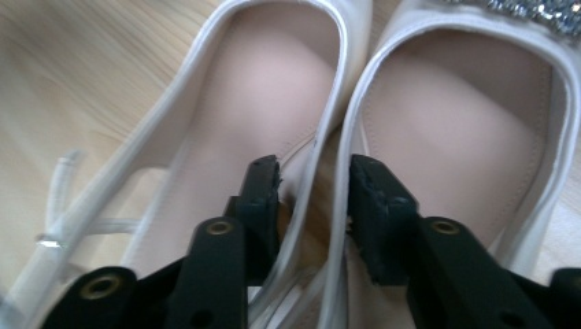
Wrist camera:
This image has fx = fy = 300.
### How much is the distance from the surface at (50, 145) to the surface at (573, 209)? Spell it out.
Two hundred eighty-two millimetres

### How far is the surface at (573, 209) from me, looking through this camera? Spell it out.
One hundred eighteen millimetres

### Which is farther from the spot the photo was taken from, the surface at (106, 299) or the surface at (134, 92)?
The surface at (134, 92)

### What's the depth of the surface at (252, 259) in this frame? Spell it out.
Eighty millimetres

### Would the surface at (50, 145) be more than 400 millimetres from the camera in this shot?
No

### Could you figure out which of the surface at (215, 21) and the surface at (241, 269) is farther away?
The surface at (215, 21)

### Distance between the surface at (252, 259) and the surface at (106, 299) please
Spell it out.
Thirty-five millimetres

